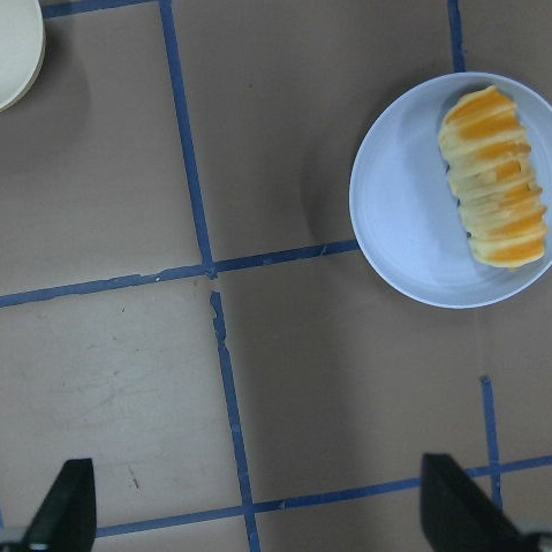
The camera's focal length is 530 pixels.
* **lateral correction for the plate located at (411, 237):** right: 17 centimetres
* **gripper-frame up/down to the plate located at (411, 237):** up: 6 centimetres
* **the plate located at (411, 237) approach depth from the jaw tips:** 33 centimetres
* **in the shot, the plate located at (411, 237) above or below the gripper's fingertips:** above
